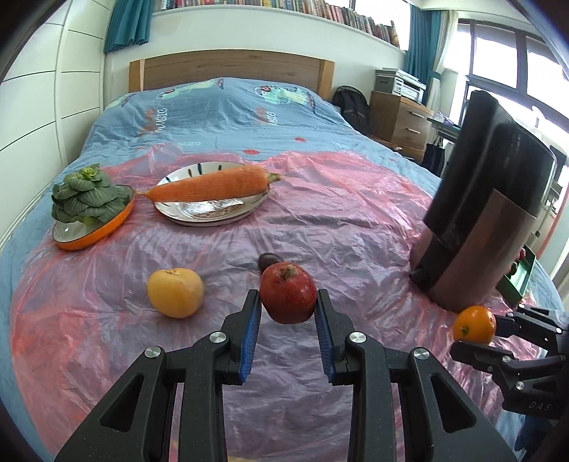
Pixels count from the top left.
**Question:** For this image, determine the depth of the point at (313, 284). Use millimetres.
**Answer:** Maybe 111 mm.

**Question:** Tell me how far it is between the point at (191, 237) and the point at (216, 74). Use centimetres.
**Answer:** ~151.2 cm

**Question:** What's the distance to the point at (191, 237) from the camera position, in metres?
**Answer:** Around 0.251 m.

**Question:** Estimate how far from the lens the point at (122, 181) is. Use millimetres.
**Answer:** I'd say 329 mm.

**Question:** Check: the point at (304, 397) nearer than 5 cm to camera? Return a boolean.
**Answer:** false

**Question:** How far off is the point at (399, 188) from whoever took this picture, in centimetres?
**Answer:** Close to 44.0 cm.

